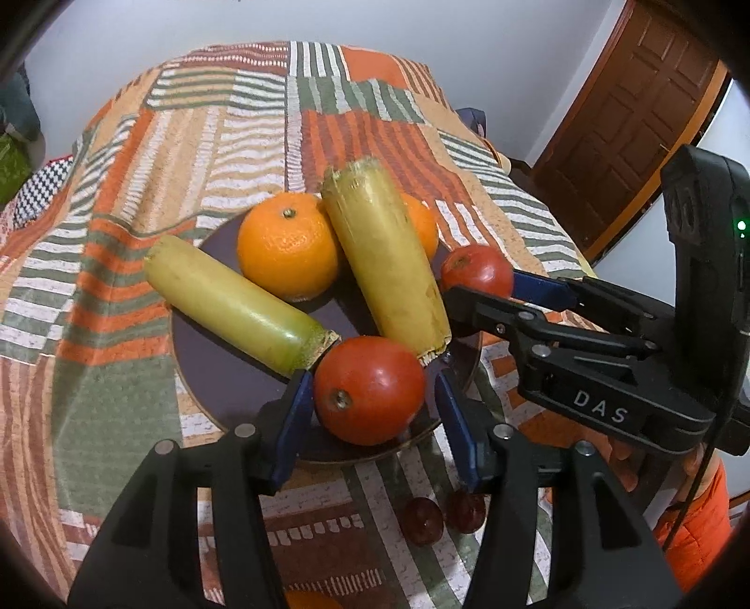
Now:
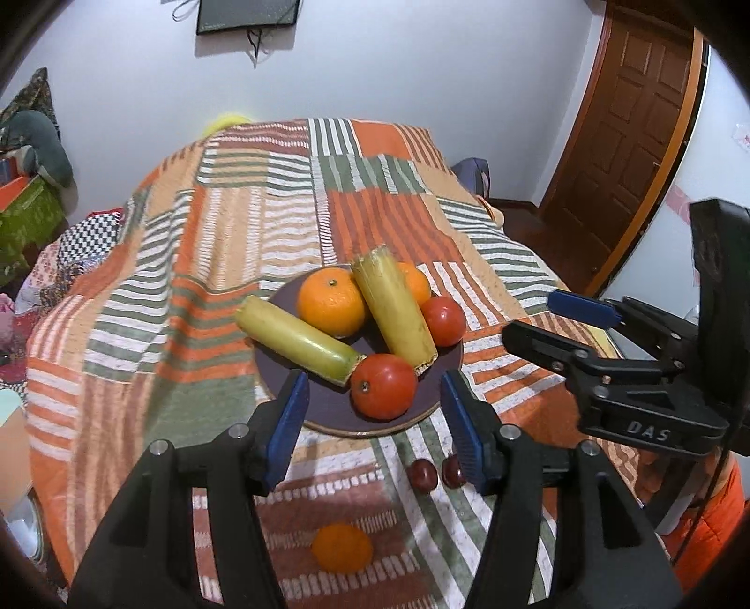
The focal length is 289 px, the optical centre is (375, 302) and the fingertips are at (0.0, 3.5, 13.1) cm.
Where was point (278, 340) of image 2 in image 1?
[198, 305]
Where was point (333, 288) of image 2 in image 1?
[289, 222]
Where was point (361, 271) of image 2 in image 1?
[335, 194]
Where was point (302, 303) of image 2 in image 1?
[242, 247]
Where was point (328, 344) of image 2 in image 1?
[276, 314]
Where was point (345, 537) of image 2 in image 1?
[314, 600]
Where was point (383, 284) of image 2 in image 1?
[371, 213]
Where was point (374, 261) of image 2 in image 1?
[358, 177]
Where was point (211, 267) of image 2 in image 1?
[141, 202]
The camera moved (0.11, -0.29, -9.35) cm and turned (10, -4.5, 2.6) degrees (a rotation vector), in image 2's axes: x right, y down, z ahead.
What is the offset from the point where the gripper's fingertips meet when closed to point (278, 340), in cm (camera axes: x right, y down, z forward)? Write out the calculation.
Same point in image 1: (198, 305)
Lens distortion: too large to triangulate
Depth by eye ≈ 22.0 cm
Right of the camera ≈ -7.8 cm
Down from the camera ≈ 3.1 cm
From the fingertips = (right, down, depth) − fingertips = (-7.8, 3.1, 22.0) − (0.0, 3.5, 13.1) = (-7.8, -0.4, 8.9) cm
Between the fingers? no
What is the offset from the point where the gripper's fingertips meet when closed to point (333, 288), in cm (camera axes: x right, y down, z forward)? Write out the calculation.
Same point in image 1: (289, 222)
Lens distortion: too large to triangulate
Depth by eye ≈ 24.4 cm
Right of the camera = (x − centre x) × depth ÷ focal length = (333 − 375) × 24.4 ÷ 289 = -3.5 cm
Down from the camera = (y − centre y) × depth ÷ focal length = (288 − 302) × 24.4 ÷ 289 = -1.2 cm
From the fingertips = (right, down, depth) − fingertips = (-3.5, -1.2, 24.4) − (0.0, 3.5, 13.1) = (-3.5, -4.7, 11.3) cm
Between the fingers? no
